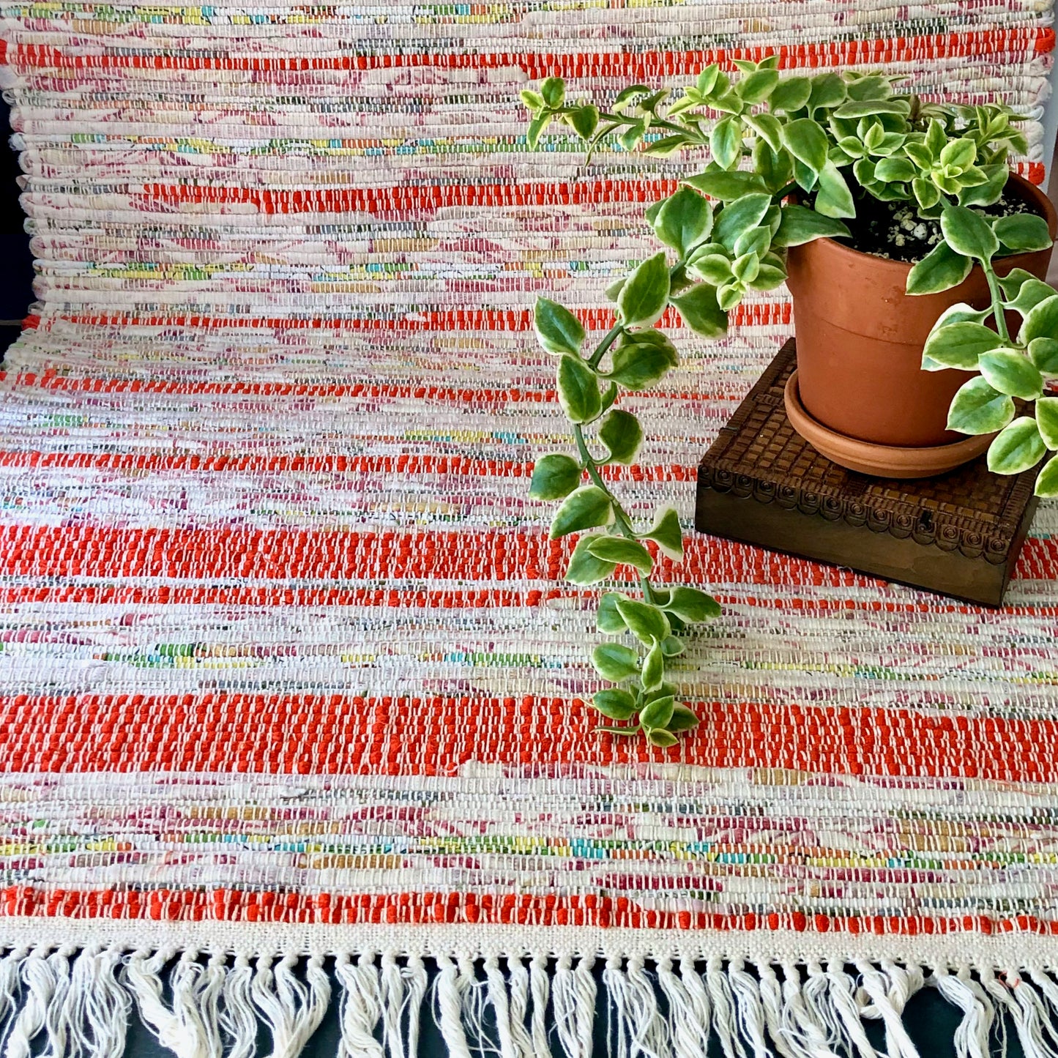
From where this photo was taken, how far away is the carved wooden box @ (860, 508) (millimetres)?
I'd estimate 1030 millimetres.
Nearer to camera: pixel (843, 799), or pixel (530, 441)?
Going with pixel (843, 799).
Between pixel (75, 370) and the terracotta saucer, which is nearer the lens?
The terracotta saucer, it seems.
Tell me the distance between the camera and the green leaf @ (725, 183). I need it in millimetres.
964 millimetres, roughly.
I want to know how far pixel (261, 107) is from the camera. I need it in millimetres.
It's about 1249 millimetres away.
Straight-line distance, the carved wooden box @ (860, 508) to the green leaf @ (725, 183) (millimetres)?
Roughly 196 millimetres in a straight line.
